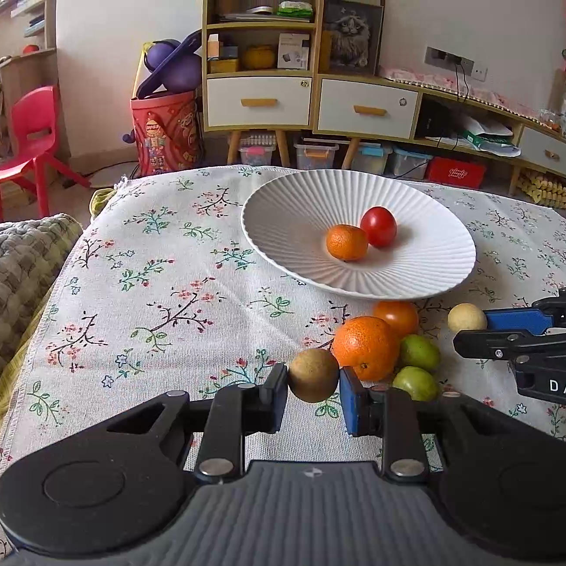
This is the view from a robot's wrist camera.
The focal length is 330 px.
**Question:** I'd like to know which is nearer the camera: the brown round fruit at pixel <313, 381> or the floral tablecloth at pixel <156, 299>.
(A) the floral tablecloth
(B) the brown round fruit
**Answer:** B

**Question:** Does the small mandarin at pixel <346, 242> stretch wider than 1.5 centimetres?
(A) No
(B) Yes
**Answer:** B

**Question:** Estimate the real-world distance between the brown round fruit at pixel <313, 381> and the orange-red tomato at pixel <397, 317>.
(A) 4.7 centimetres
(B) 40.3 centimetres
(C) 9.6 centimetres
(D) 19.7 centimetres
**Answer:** C

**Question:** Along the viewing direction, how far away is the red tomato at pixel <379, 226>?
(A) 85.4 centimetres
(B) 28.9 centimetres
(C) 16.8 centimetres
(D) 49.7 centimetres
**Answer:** B

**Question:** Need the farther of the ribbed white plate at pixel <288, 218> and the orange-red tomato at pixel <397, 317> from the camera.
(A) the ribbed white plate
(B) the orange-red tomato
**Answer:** A

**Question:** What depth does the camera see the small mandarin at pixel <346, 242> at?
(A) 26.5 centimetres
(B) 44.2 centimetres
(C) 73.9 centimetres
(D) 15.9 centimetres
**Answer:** A

